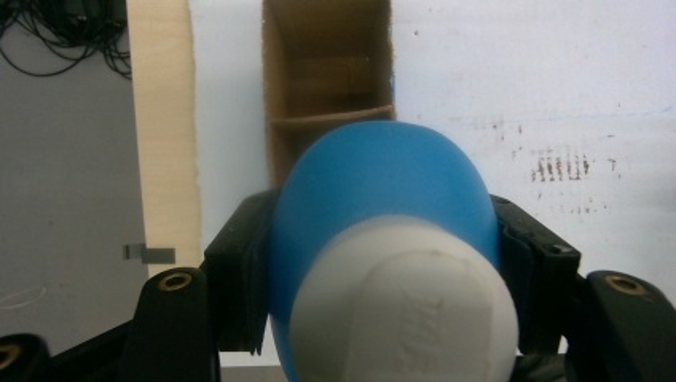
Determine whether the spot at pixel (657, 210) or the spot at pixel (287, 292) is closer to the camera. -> spot at pixel (287, 292)
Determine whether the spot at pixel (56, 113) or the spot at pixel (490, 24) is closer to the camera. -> spot at pixel (490, 24)
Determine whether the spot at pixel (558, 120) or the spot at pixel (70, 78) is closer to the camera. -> spot at pixel (558, 120)
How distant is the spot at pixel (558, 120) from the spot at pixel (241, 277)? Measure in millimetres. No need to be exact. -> 471
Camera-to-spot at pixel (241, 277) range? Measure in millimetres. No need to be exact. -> 72
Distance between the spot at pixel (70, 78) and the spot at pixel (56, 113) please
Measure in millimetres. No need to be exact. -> 123
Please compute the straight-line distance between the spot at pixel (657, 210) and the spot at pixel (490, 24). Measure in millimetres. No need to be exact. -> 314
